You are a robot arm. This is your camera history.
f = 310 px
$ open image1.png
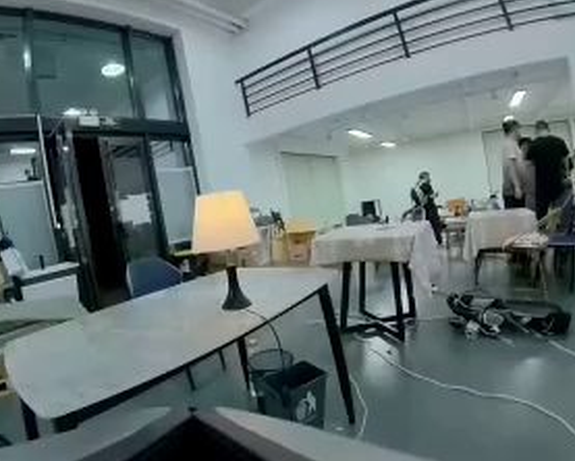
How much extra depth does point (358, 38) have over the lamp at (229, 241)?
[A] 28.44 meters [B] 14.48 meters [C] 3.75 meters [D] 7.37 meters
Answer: [C] 3.75 meters
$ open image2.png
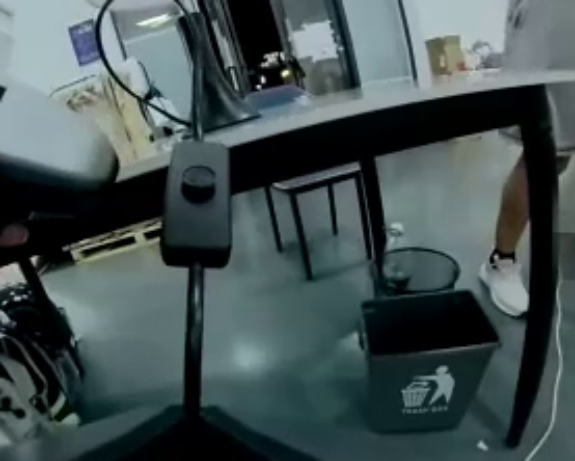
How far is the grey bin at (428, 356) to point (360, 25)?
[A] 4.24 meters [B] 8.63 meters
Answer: [A] 4.24 meters
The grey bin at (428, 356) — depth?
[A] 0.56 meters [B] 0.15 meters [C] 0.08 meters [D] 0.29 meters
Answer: [A] 0.56 meters
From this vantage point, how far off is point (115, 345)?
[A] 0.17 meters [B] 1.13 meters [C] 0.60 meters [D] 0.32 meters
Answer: [B] 1.13 meters
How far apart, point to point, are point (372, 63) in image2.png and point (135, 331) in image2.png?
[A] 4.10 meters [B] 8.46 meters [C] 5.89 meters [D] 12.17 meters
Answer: [A] 4.10 meters
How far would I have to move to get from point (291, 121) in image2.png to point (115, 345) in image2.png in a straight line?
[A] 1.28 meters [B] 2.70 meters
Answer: [A] 1.28 meters
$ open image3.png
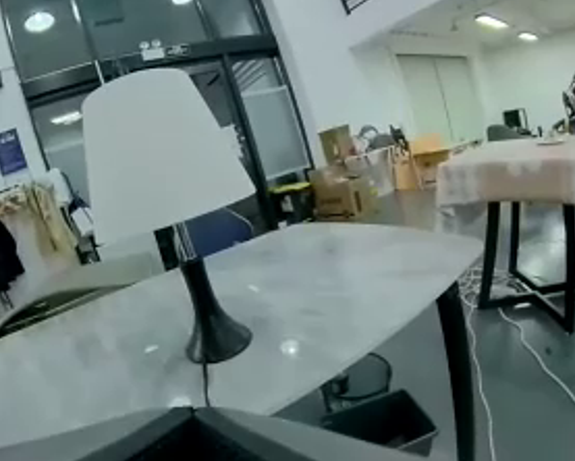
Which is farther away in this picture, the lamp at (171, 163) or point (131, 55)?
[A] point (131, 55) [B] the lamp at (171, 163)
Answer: [A] point (131, 55)
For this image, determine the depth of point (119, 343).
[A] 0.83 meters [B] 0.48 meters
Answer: [B] 0.48 meters
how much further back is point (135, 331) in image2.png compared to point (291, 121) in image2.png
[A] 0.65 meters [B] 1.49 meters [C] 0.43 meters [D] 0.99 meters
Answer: [D] 0.99 meters
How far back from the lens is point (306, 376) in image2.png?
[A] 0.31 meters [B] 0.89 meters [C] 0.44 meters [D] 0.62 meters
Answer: [B] 0.89 meters
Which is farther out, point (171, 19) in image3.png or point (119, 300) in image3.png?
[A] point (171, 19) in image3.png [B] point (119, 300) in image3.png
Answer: [A] point (171, 19) in image3.png
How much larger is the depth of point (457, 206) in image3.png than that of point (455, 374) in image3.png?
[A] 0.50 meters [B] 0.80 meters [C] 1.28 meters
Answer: [B] 0.80 meters
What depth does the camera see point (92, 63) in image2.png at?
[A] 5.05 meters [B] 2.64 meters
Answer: [B] 2.64 meters
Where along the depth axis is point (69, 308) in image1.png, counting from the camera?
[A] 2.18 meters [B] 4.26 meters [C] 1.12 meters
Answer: [A] 2.18 meters
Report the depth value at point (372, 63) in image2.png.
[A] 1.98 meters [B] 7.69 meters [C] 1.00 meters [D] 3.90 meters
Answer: [D] 3.90 meters
